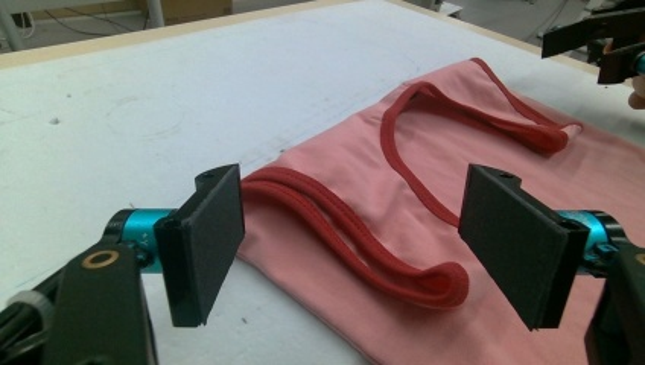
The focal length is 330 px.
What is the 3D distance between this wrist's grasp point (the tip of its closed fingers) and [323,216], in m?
0.051

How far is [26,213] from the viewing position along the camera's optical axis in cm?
16.1

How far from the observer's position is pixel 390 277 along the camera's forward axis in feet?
0.504

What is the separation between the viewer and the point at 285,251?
16.0cm

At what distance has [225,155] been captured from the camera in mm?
214

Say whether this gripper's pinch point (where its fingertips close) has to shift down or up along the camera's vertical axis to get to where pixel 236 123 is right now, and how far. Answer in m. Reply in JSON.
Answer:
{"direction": "up", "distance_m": 0.050}

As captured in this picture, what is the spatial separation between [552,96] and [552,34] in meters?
0.087

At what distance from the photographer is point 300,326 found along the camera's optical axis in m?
0.140

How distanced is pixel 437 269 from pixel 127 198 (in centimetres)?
16.1

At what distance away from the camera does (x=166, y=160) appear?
20.3 cm

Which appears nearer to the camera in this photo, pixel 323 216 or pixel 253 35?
pixel 323 216

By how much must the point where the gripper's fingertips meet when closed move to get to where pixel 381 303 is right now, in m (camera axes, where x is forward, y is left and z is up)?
(0.037, -0.017, -0.048)

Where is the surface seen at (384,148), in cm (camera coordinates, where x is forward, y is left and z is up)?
(22.4, -4.2, 2.3)

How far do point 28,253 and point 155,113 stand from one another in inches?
4.84

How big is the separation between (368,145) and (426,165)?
4.6cm

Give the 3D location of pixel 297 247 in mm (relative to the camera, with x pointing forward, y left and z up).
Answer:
(162, 12, -32)

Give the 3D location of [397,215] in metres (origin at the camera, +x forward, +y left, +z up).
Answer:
(0.192, -0.044, -0.019)

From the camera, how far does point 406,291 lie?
146mm

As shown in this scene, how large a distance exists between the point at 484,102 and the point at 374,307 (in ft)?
0.742

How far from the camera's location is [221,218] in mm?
86

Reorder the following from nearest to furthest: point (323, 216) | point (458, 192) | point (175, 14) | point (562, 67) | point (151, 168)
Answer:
point (323, 216), point (151, 168), point (458, 192), point (562, 67), point (175, 14)

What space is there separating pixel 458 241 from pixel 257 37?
309mm

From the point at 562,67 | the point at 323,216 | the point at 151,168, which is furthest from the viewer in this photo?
the point at 562,67

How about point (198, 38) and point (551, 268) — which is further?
point (198, 38)

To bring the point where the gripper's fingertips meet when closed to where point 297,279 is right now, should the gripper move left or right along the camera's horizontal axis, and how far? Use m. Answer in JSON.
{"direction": "left", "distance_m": 0.021}

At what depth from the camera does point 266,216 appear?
16.5cm

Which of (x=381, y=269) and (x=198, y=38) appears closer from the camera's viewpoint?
(x=381, y=269)
